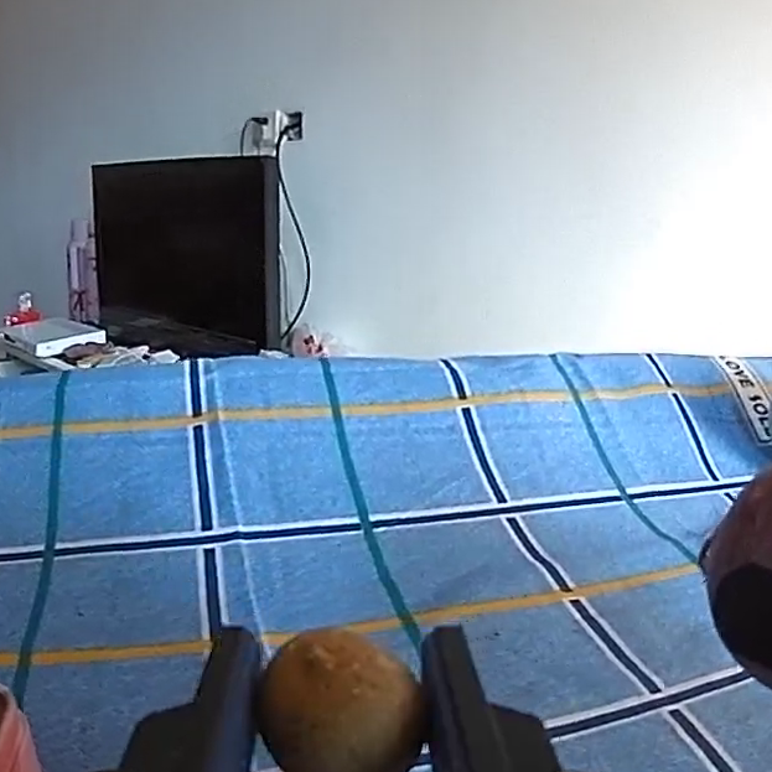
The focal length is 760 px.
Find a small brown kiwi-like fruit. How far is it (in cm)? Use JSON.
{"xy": [343, 715], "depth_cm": 10.5}
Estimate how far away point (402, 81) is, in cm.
144.7
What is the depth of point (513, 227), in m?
1.380
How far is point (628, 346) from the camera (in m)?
1.287
